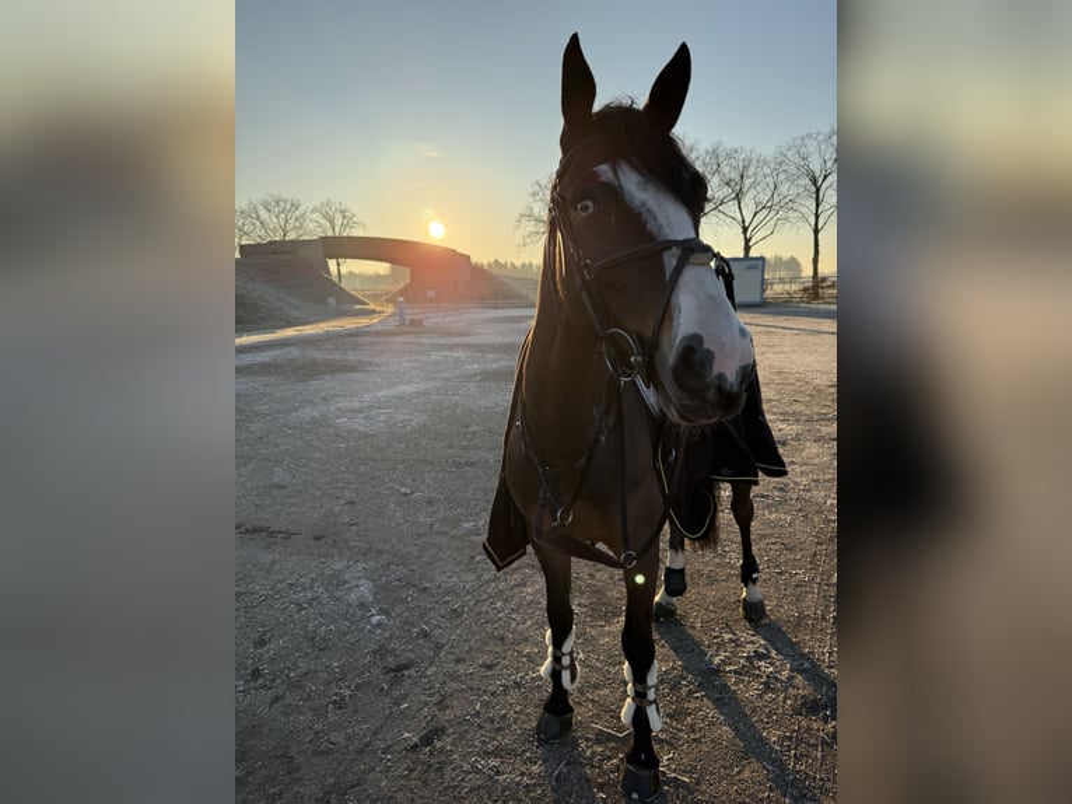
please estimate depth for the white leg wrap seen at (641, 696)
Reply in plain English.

Looks like 1.94 m.

